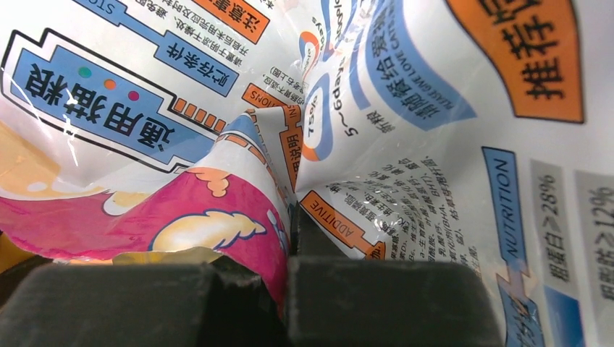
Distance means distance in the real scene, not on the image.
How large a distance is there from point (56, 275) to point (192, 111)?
0.137m

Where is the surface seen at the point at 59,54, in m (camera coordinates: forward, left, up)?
(0.124, 0.099, 0.047)

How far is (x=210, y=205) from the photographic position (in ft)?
0.302

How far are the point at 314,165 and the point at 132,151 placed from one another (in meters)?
0.096

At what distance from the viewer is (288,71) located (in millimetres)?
168

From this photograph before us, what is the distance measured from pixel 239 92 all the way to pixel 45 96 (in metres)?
0.084

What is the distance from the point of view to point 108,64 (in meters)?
0.132

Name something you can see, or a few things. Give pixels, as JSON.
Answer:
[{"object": "bag", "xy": [405, 93]}]

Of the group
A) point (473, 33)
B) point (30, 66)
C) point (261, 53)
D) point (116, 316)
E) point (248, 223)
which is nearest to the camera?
point (116, 316)

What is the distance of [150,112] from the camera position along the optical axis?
149 mm

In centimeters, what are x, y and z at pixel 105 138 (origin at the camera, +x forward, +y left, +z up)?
(14.2, 9.2, 1.5)

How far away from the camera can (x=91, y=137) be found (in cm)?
13.9

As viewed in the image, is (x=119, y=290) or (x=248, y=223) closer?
(x=119, y=290)

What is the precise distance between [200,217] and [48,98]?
97mm

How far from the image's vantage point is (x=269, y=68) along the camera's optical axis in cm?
16.9

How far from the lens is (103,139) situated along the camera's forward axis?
0.465ft

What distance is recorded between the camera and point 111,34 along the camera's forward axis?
0.130 metres

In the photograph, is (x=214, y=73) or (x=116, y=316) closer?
(x=116, y=316)
